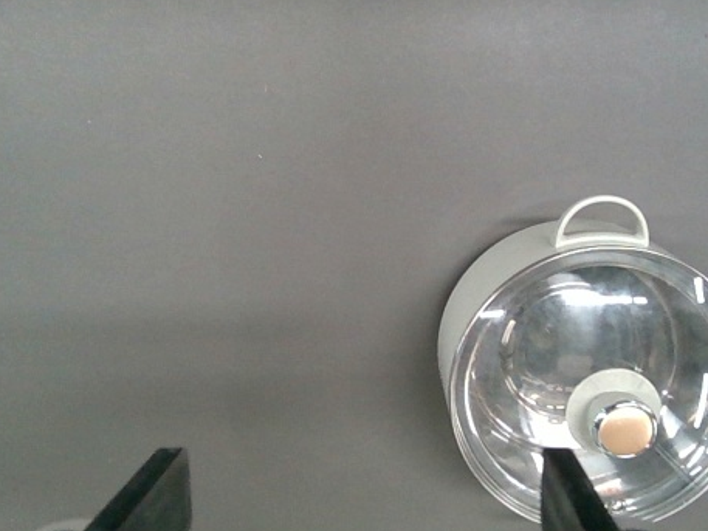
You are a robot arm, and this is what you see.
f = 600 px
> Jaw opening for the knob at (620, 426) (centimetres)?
3.9 centimetres
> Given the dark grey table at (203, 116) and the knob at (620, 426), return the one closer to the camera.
The knob
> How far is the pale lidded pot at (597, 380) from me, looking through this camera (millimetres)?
435 millimetres
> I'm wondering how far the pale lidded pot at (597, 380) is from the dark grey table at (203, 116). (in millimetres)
414 millimetres
